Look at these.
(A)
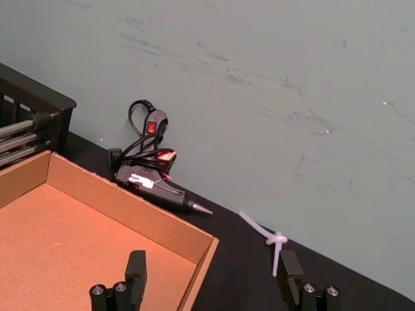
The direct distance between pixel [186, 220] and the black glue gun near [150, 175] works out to sixty-eight millimetres.
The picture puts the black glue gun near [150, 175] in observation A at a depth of three hundred eighty-four millimetres.
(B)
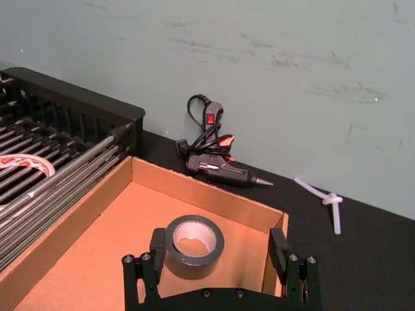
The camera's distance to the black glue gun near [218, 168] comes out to three hundred forty-nine millimetres.
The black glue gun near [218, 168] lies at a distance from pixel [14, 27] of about four hundred twenty-three millimetres.
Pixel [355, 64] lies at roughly two hundred eighty-five millimetres from the camera.
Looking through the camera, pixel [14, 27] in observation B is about four hundred twenty-nine millimetres away.
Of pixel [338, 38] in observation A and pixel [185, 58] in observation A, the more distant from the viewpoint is pixel [185, 58] in observation A.
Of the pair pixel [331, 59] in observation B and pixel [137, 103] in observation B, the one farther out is pixel [137, 103] in observation B.
